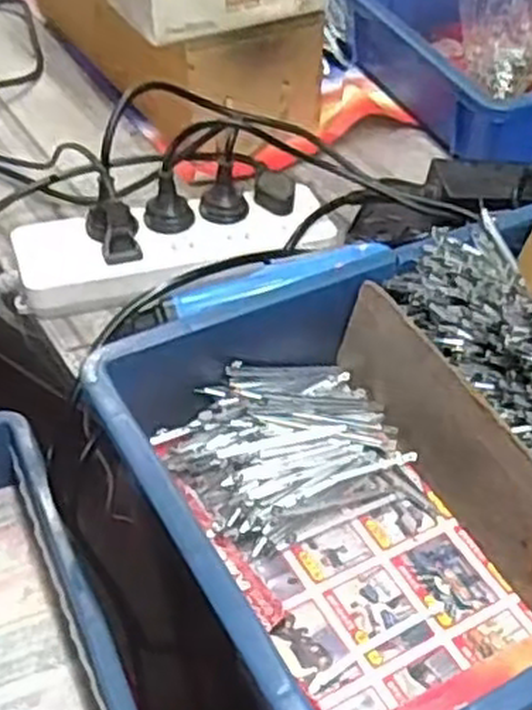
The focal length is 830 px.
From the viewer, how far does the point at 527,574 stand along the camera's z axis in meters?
0.430

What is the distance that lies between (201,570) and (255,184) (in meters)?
0.361

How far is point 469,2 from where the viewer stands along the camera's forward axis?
2.637 ft

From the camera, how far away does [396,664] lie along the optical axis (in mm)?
410

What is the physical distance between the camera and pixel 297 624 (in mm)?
429

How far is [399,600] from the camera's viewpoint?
437mm

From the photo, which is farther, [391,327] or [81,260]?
[81,260]

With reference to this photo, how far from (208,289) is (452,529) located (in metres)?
0.233

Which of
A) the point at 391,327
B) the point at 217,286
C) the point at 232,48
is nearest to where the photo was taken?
the point at 391,327

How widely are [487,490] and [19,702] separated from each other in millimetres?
361

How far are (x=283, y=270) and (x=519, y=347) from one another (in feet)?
0.593

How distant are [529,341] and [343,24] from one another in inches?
20.12

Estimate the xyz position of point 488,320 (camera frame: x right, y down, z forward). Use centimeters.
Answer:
(13.5, -2.0, 50.0)

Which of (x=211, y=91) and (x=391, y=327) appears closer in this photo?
(x=391, y=327)

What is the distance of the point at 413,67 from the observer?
32.51 inches

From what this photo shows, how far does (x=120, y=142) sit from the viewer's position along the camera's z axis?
776 millimetres

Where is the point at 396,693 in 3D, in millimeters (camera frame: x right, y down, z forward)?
(66, 172, 397)

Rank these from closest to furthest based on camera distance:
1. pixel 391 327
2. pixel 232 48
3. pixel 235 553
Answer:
pixel 235 553
pixel 391 327
pixel 232 48

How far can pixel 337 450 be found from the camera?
1.632 ft

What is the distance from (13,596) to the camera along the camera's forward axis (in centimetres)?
63.5

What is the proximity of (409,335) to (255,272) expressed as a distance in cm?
13.9

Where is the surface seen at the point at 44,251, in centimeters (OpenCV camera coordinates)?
(-15.2, -6.8, 62.1)

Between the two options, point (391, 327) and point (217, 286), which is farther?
point (217, 286)
